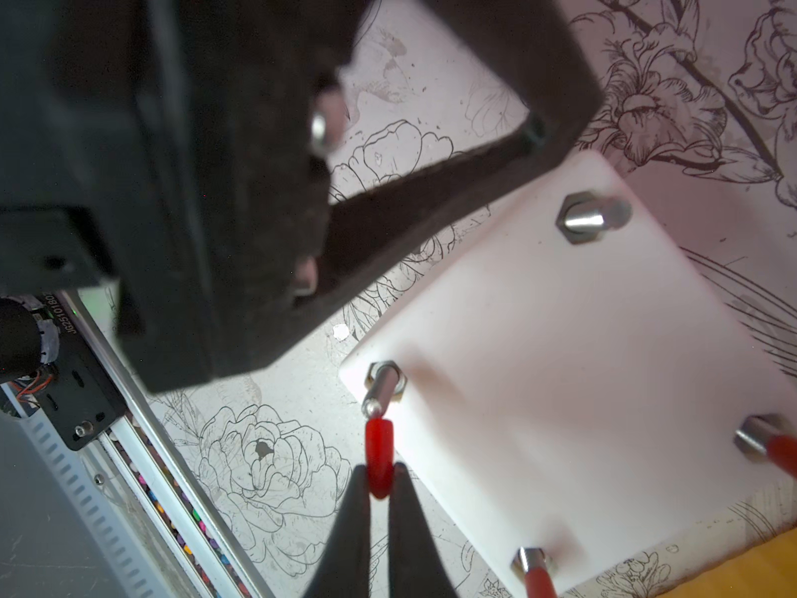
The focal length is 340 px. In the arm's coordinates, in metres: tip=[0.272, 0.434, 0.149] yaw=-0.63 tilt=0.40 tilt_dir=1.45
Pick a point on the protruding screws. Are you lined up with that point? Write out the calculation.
Protruding screws: pixel (591, 215)
Spot straight below the gripper: (394, 435)
Gap right in the image ≈ 0.056 m
Gap up in the image ≈ 0.071 m
Image right, in the arm's axes = (cos(yaw), sin(yaw)) = (cos(-0.63), sin(-0.63)) = (0.808, -0.589)
Image up, in the arm's axes = (-sin(yaw), cos(yaw)) = (0.589, 0.808)
Move = gap right × image right + gap up × image up = 0.056 × (0.808, -0.589) + 0.071 × (0.589, 0.808) = (0.087, 0.024) m
Target = tip + move = (0.272, 0.434) + (0.087, 0.024) = (0.359, 0.458) m
Length of the move = √(0.087² + 0.024²) = 0.090 m
Lined up (within 0.02 m)? 0.090 ≥ 0.02, so no
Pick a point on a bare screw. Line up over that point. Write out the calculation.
Bare screw: pixel (382, 385)
Spot straight below the gripper: (394, 435)
Gap right in the image ≈ -0.003 m
Gap up in the image ≈ 0.021 m
Image right, in the arm's axes = (cos(yaw), sin(yaw)) = (cos(-0.63), sin(-0.63)) = (0.808, -0.589)
Image up, in the arm's axes = (-sin(yaw), cos(yaw)) = (0.589, 0.808)
Move = gap right × image right + gap up × image up = -0.003 × (0.808, -0.589) + 0.021 × (0.589, 0.808) = (0.010, 0.019) m
Target = tip + move = (0.272, 0.434) + (0.010, 0.019) = (0.282, 0.453) m
Length of the move = √(0.010² + 0.019²) = 0.021 m
Lined up to begin with (within 0.02 m)? 0.021 ≥ 0.02, so no
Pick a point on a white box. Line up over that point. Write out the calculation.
White box: pixel (581, 363)
Spot straight below the gripper: (394, 435)
Gap right in the image ≈ 0.058 m
Gap up in the image ≈ 0.030 m
Image right, in the arm's axes = (cos(yaw), sin(yaw)) = (cos(-0.63), sin(-0.63)) = (0.808, -0.589)
Image up, in the arm's axes = (-sin(yaw), cos(yaw)) = (0.589, 0.808)
Move = gap right × image right + gap up × image up = 0.058 × (0.808, -0.589) + 0.030 × (0.589, 0.808) = (0.065, -0.010) m
Target = tip + move = (0.272, 0.434) + (0.065, -0.010) = (0.337, 0.424) m
Length of the move = √(0.065² + (-0.010)²) = 0.066 m
Lined up to begin with (within 0.02 m)? 0.066 ≥ 0.02, so no
